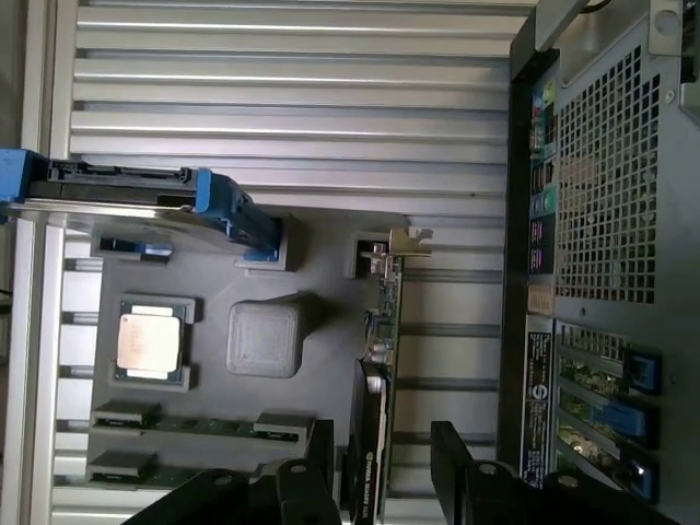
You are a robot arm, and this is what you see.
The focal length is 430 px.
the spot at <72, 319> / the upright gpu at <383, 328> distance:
23.9 centimeters
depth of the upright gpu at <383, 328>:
23.4 centimeters
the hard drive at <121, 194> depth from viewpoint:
15.9 centimeters
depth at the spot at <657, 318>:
16.9 centimeters
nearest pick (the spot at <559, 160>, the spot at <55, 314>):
The spot at <559, 160>
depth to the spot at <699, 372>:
14.8 centimeters
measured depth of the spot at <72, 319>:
31.7 centimeters
